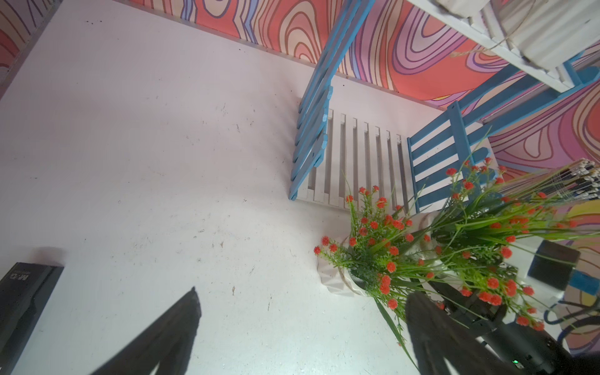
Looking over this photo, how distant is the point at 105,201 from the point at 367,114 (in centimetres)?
53.4

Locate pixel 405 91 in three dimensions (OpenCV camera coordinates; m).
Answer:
(0.320, -0.266, 0.640)

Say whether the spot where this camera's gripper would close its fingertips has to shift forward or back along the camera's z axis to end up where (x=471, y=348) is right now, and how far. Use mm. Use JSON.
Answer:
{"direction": "back", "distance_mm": 34}

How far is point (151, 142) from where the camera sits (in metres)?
0.331

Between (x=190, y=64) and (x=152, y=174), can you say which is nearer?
(x=152, y=174)

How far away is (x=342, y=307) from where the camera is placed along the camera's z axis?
13.57 inches

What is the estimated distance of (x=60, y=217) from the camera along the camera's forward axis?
26.3 centimetres

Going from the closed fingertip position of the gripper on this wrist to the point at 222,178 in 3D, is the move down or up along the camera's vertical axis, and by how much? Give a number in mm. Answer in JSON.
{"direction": "up", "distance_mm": 60}

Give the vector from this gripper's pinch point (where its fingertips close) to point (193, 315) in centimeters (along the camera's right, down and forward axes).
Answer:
(-4.7, 0.3, -0.4)

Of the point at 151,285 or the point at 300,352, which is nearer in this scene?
the point at 151,285

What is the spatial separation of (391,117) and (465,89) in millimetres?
302

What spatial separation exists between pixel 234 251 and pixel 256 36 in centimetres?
45.3

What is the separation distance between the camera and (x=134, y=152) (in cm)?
31.7

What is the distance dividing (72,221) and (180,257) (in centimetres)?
13.5

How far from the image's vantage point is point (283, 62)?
49.4 cm

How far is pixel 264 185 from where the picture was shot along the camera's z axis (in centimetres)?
37.2

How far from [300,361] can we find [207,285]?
0.166 m

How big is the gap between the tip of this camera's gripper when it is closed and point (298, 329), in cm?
26.5

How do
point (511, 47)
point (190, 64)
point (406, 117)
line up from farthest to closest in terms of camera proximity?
point (406, 117)
point (190, 64)
point (511, 47)

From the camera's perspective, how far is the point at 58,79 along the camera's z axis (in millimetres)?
315

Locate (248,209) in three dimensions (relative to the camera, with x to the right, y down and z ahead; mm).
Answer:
(-86, 39, 347)

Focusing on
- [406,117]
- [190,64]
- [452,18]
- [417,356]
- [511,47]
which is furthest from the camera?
[406,117]

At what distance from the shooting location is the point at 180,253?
0.963ft

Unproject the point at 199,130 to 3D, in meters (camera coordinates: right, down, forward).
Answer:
(-0.176, -0.088, 0.364)

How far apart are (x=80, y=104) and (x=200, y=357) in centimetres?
38.0

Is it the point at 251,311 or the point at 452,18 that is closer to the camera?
the point at 452,18

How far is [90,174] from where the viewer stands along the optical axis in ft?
0.947
